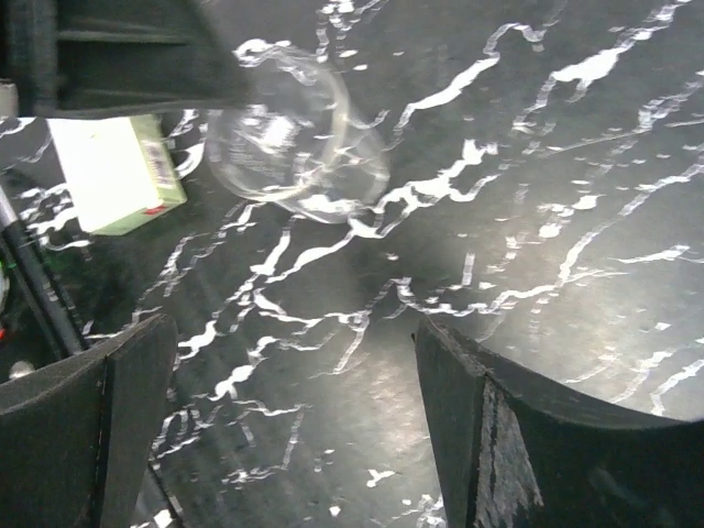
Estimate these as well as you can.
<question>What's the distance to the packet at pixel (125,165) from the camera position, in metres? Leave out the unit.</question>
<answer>0.277</answer>
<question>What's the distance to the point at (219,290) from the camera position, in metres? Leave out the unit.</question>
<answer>0.297</answer>
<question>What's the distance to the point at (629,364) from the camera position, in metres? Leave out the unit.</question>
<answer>0.244</answer>
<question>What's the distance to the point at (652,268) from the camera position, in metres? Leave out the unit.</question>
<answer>0.243</answer>
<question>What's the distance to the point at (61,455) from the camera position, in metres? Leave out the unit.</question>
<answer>0.078</answer>
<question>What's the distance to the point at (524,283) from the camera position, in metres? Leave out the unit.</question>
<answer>0.256</answer>
